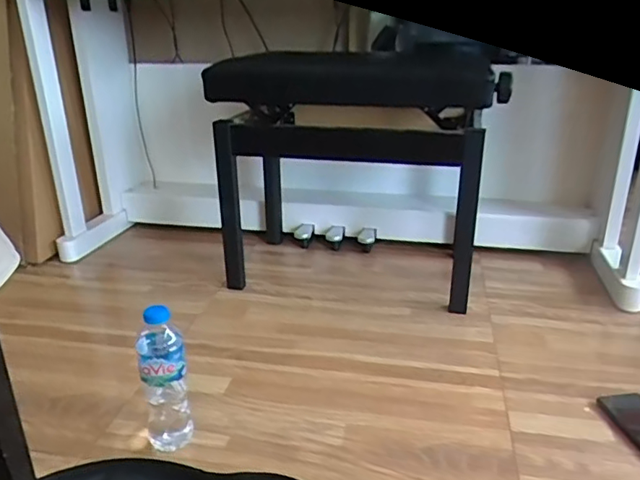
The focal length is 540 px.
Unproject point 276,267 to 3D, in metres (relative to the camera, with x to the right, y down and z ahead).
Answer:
(-0.111, 0.071, 1.376)

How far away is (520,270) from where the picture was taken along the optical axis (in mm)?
1298

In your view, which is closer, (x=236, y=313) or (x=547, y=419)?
(x=547, y=419)

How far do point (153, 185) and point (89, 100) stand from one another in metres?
0.290

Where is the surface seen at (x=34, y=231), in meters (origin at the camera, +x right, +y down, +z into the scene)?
(-0.733, -0.021, 1.388)

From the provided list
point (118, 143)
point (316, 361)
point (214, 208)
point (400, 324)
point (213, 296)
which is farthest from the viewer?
point (118, 143)

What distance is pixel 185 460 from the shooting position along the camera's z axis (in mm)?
769

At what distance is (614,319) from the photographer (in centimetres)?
109.1

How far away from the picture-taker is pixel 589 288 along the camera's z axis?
119.3 cm

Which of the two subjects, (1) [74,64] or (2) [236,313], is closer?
(2) [236,313]

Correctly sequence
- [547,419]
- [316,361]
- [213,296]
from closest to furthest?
[547,419], [316,361], [213,296]

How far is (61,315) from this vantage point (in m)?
1.207

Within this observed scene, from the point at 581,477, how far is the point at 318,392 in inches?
15.59

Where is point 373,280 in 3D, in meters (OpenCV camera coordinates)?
(0.127, 0.095, 1.278)

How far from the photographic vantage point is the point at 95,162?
1547 mm

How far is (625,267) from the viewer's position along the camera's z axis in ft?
3.936

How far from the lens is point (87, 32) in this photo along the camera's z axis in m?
1.415

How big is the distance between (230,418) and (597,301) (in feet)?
2.660

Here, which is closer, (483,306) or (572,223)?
(483,306)

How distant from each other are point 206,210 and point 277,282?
299 millimetres

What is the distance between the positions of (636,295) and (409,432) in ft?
2.005

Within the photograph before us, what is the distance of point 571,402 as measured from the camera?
864mm

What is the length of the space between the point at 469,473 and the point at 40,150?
3.962 ft
